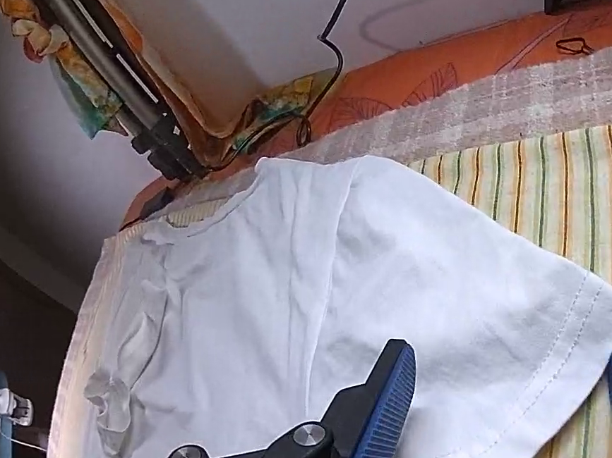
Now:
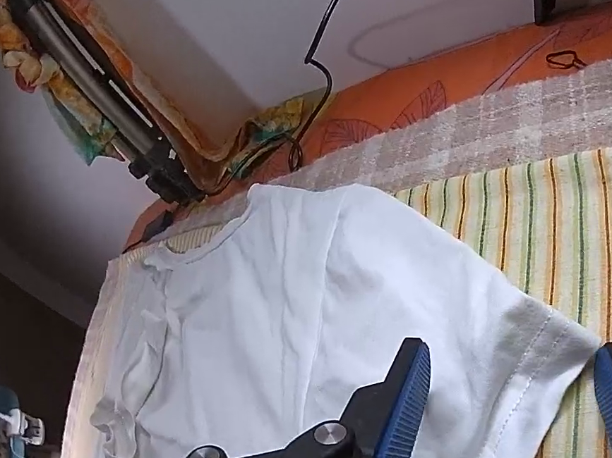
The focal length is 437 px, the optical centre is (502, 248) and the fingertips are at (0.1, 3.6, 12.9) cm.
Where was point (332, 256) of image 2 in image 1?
[344, 221]
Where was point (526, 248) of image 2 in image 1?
[539, 213]
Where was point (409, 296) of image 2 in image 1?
[422, 256]
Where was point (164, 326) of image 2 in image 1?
[164, 296]
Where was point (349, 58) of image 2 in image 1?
[361, 39]
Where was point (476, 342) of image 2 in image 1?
[491, 298]
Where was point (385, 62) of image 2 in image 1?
[396, 45]
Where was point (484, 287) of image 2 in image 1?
[500, 247]
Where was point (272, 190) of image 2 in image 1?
[280, 163]
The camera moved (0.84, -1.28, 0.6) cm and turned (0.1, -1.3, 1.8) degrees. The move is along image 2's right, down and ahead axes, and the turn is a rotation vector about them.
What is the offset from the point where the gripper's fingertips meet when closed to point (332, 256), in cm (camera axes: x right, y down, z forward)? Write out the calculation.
In image 1: (344, 221)
Lens distortion: small
With the camera's turn undone = (344, 221) rotated by (-0.1, 1.3, -1.8) degrees = (354, 227)
Shift in y = 227 − 256 = -29 px
Pixels from centre = 227 − 248 = -21 px
Depth = (focal length × move down − pixels from centre × move ahead) / shift = (437 × (-1.28) − (-21) × 0.6) / (-29) = (-559.36 − (-12.6)) / (-29) = -546.76 / (-29) = 18.9 cm
Right of the camera ≈ -7.7 cm
Down from the camera ≈ 0.4 cm
From the fingertips = (right, down, depth) − fingertips = (-7.7, 0.4, 18.9) − (0.1, 3.6, 12.9) = (-7.8, -3.2, 6.0) cm
Between the fingers? no
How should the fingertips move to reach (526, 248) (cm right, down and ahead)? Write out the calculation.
In image 1: (539, 213)
Lens distortion: small
With the camera's turn undone = (539, 213) rotated by (-0.1, 1.3, -1.8) degrees = (548, 212)
Shift in y = 212 − 248 = -36 px
Pixels from centre = 212 − 248 = -36 px
Depth = (focal length × move down − pixels from centre × move ahead) / shift = (437 × (-1.28) − (-36) × 0.6) / (-36) = (-559.36 − (-21.6)) / (-36) = -537.76 / (-36) = 14.9 cm
Right of the camera = (x − centre x) × depth / focal length = (526 − 502) × 14.9 / 437 = 0.8 cm
Down from the camera = (y − centre y) × depth / focal length = (248 − 248) × 14.9 / 437 = 0.0 cm
From the fingertips = (right, down, depth) − fingertips = (0.8, 0.0, 14.9) − (0.1, 3.6, 12.9) = (0.7, -3.6, 2.0) cm
Between the fingers? no
